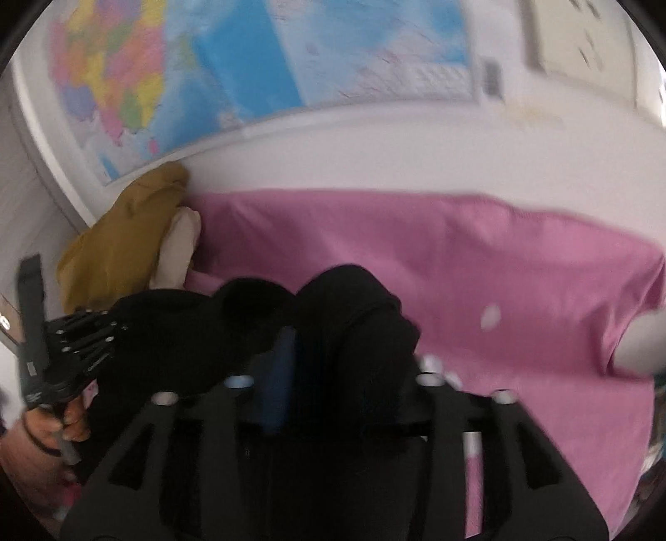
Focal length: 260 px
Q1. Compute the depth of the surface at (381, 99) in camera coordinates. I need it in m. Answer in a sentence.
A1. I'd say 0.193 m.

Q2. What's the range from the camera to the surface at (214, 280) in m? Answer in a sentence.
A2. That's 0.337 m.

Q3. I need the actual distance from the surface at (471, 413) to the surface at (142, 220), not the on-screen one. I need it in m. Tell me briefly.
A3. 0.380 m or so.

Q4. Guess how far the surface at (142, 220) is from the lens. I need it in m. Tell me briefly.
A4. Close to 0.269 m.

Q5. does the surface at (471, 413) sit closer to the lens than the surface at (520, 319) does
A5. Yes.

Q6. Figure out whether the surface at (301, 111) or the surface at (386, 375) is nearer the camera. Tell me briefly.
A6. the surface at (386, 375)

Q7. What distance is there between the surface at (214, 280) and the surface at (520, 319) in m? Answer in a sentence.
A7. That's roughly 0.383 m.

